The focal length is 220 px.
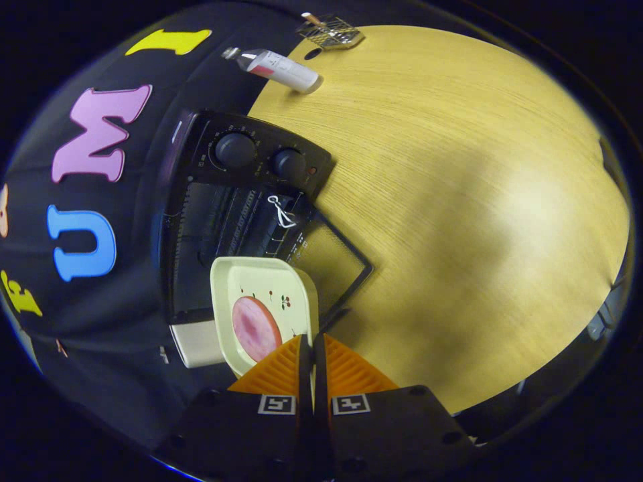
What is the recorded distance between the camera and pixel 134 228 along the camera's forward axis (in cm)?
54.6

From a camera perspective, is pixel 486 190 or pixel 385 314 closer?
pixel 486 190

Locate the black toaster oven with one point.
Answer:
(211, 221)

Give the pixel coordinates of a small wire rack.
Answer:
[331,32]

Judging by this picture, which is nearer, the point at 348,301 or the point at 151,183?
the point at 348,301

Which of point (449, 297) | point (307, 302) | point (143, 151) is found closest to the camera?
point (307, 302)

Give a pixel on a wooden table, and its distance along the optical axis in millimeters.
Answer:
(466, 201), 174 millimeters

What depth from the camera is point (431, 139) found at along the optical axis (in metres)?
0.190

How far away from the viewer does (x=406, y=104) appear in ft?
0.648

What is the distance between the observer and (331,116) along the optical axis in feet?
0.886

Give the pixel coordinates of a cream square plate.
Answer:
(265,280)

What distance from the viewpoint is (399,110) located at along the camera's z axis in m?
0.206

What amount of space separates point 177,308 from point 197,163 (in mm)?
254

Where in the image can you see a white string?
(280, 211)

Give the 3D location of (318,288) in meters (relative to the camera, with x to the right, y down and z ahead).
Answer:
(-0.004, 0.077, 0.300)

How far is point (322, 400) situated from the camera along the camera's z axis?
66 mm

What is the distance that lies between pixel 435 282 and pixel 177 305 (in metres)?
0.345

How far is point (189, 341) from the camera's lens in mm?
453

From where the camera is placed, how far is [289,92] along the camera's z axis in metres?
0.336

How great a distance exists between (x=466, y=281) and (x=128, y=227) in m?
0.873

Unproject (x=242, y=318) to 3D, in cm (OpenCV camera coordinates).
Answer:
(-8.1, 9.3, 20.5)

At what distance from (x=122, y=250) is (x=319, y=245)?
0.749 metres

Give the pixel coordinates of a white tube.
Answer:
(278,67)
